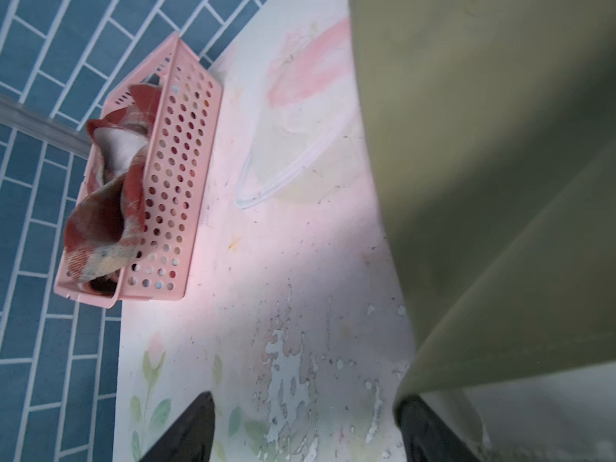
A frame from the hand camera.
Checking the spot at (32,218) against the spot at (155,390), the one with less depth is the spot at (155,390).
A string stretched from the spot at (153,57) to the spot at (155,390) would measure 42.5 centimeters.
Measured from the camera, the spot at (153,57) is 38.3 centimeters away.
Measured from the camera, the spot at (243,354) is 25.3 centimeters away.
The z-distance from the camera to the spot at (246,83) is 36.8 centimeters.
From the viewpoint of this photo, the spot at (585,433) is 12.3 centimeters away.
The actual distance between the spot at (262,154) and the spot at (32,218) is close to 47.3 centimeters.
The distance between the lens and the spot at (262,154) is 31.4 centimeters.
